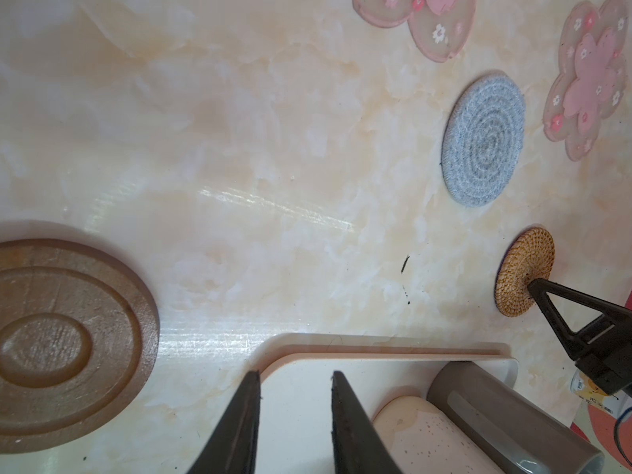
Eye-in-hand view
The estimated depth of the spot at (362, 379) from the camera is 259 mm.
The photo places the brown disc at (32, 345) at a depth of 128 mm.
The spot at (63, 157) lies at a distance from the brown disc at (32, 345) of about 94 mm.
Measured from the camera, the spot at (520, 286) sits behind the spot at (63, 157) by 228 mm.
Of the spot at (287, 294) and the spot at (606, 160), the lower depth value goes to the spot at (287, 294).
